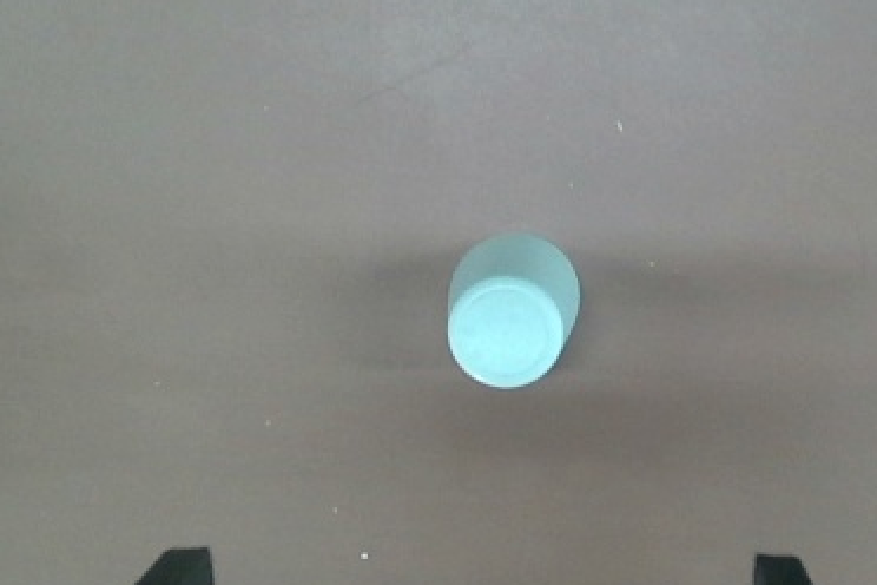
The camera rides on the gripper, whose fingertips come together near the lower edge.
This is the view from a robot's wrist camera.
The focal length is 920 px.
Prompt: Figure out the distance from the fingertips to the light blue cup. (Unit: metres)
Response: approximately 0.278 metres

